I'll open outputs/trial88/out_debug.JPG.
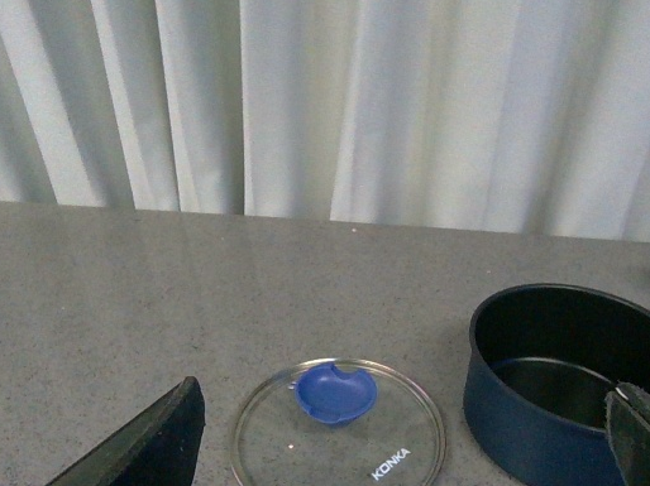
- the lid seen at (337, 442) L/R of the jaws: left
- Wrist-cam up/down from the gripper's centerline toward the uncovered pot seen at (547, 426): down
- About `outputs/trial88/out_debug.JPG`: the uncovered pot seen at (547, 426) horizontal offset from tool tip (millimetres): 115 right
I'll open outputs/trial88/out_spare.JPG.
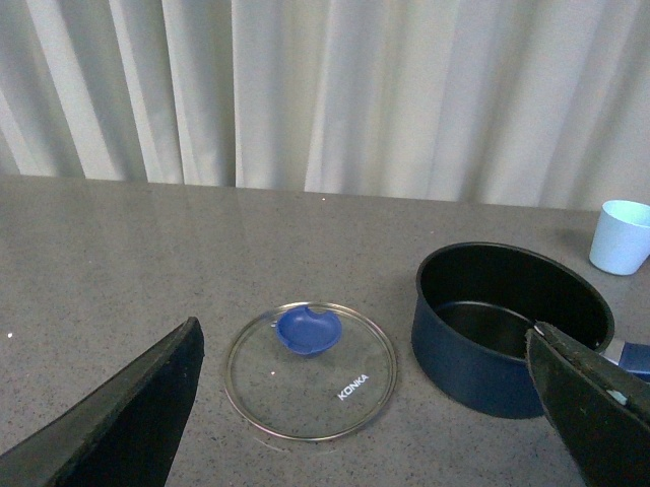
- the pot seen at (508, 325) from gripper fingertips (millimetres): 406
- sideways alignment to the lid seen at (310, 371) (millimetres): 22 left
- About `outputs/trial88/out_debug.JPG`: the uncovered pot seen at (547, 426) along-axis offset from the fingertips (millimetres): 158
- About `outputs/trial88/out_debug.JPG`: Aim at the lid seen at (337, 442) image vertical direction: down
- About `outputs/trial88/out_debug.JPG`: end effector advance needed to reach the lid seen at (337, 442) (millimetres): 208
